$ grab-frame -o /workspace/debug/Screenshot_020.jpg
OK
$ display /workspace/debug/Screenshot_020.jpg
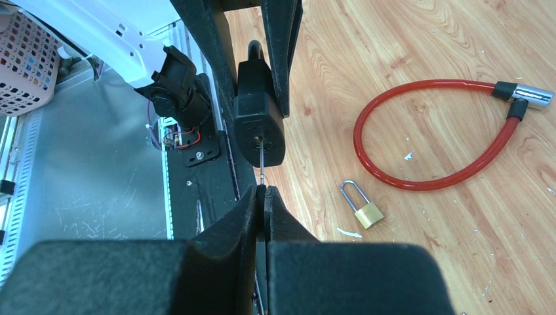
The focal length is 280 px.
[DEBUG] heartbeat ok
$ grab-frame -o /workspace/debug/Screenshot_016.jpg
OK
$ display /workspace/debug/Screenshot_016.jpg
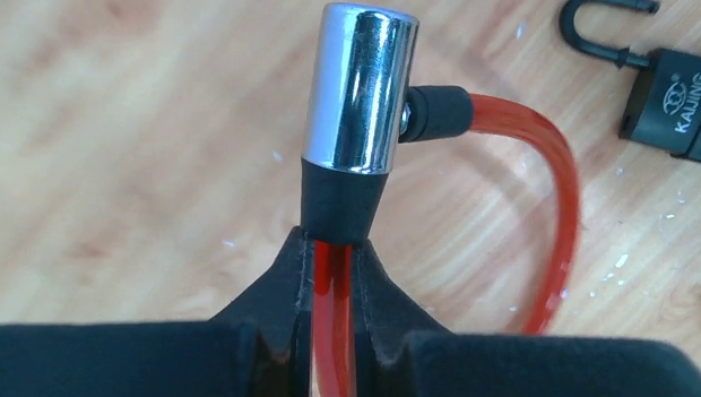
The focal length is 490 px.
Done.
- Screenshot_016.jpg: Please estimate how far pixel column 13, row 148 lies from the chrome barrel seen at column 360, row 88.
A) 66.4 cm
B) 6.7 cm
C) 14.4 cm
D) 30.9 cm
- D
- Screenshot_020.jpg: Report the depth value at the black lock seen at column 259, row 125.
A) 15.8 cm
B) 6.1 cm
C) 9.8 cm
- A
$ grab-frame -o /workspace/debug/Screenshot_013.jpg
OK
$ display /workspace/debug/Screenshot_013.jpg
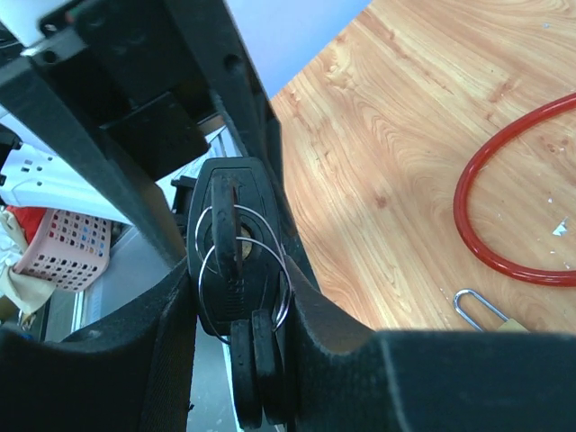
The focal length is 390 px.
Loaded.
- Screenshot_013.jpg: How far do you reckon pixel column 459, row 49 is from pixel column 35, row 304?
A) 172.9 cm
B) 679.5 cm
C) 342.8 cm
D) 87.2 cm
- D
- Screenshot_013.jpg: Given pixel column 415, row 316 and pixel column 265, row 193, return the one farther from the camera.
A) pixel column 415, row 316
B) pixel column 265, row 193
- A
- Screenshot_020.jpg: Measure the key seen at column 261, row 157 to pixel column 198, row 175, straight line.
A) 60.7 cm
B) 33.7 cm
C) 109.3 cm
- B
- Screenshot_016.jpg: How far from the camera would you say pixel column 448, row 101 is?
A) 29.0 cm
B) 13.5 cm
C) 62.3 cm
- B
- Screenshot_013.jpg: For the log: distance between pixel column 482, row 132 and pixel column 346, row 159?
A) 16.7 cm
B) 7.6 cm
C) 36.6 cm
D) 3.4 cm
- A
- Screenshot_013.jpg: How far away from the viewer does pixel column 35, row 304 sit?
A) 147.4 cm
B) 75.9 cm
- B
